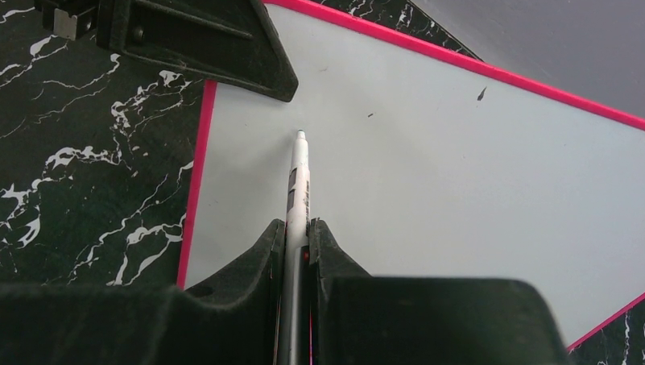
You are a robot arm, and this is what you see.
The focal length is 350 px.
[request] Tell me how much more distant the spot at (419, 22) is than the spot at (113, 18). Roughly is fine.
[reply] The offset in depth of the spot at (419, 22) relative to the spot at (113, 18) is 427 millimetres.
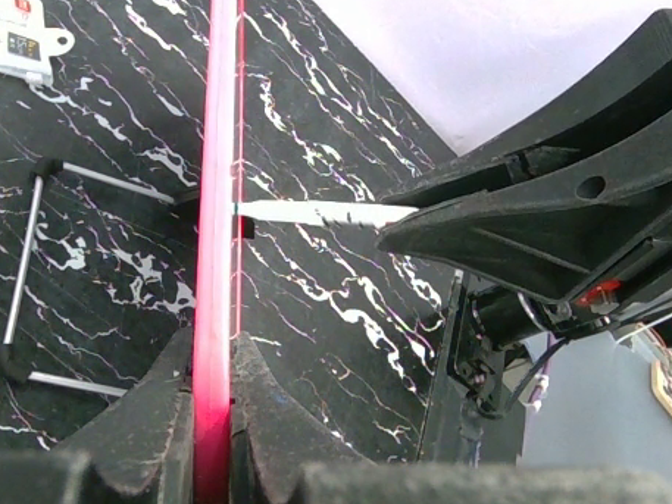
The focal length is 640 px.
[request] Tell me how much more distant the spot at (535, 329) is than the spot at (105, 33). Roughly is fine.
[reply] The offset in depth of the spot at (535, 329) relative to the spot at (105, 33) is 175 millimetres.
